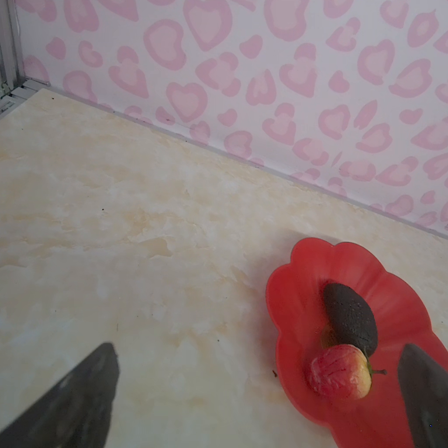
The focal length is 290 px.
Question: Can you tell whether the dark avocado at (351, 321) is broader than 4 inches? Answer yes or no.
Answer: no

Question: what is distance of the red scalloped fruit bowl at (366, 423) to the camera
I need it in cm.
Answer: 32.2

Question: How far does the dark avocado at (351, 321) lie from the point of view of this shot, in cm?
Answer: 35.9

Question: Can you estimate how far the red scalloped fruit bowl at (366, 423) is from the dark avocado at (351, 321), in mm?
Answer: 97

